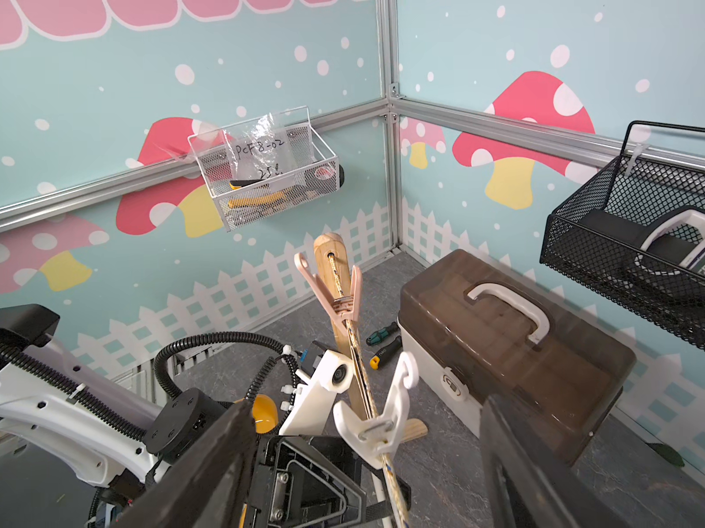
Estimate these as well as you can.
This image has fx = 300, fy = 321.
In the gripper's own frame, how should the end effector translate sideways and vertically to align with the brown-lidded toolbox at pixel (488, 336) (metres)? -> right 0.188, then down 0.214
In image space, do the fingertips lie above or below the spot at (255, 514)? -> above
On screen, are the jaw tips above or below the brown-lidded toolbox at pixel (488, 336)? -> below
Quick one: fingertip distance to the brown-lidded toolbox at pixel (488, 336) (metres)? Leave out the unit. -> 0.406
